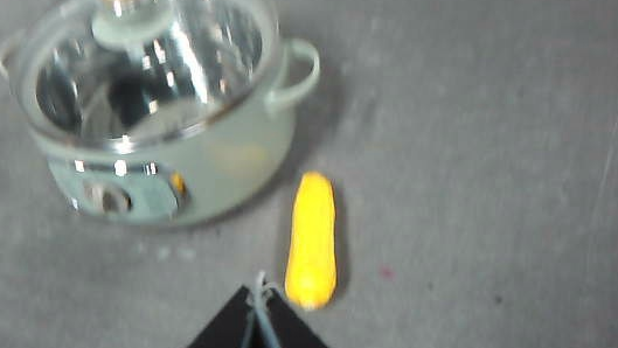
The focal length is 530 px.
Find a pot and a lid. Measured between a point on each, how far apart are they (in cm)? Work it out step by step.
Pot: at (157, 97), depth: about 58.3 cm
Lid: at (175, 54), depth: about 55.3 cm
Gap across the image: about 4.7 cm
Depth gap = 58.3 - 55.3 = 3.0 cm
Total distance = sqrt(gap across the image^2 + depth gap^2) = sqrt(4.7^2 + 3.0^2) = 5.6 cm
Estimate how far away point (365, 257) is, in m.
0.464
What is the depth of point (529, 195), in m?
0.475
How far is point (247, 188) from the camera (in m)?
0.477
